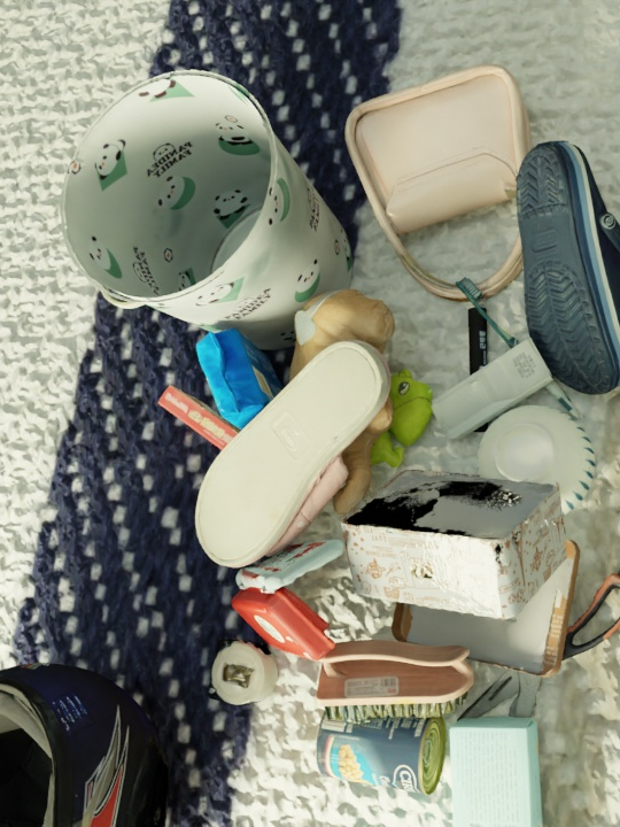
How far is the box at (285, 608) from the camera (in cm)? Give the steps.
Edges: (313, 542), (313, 661)
Actual size across the line of sight ≈ 11.5 cm
Apparent size = 661 - 542 = 119 px
Focal length ≈ 1050 px
Depth = focal length * actual size / apparent size = 1050 * 11.5 / 119 = 101.5 cm
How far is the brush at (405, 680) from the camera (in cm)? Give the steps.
Edges: (317, 680), (473, 680)
Actual size across the line of sight ≈ 14.6 cm
Apparent size = 473 - 317 = 156 px
Depth = focal length * actual size / apparent size = 1050 * 14.6 / 156 = 98.3 cm
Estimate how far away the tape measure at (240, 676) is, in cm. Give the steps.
Edges: (210, 671), (279, 671)
Actual size across the line of sight ≈ 7.1 cm
Apparent size = 279 - 210 = 69 px
Depth = focal length * actual size / apparent size = 1050 * 7.1 / 69 = 108.0 cm
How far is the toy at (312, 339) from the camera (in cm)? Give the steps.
Edges: (346, 289), (339, 514)
Actual size across the line of sight ≈ 23.0 cm
Apparent size = sqrt((346 - 339)^2 + (514 - 289)^2) = 225 px
Depth = focal length * actual size / apparent size = 1050 * 23.0 / 225 = 107.3 cm
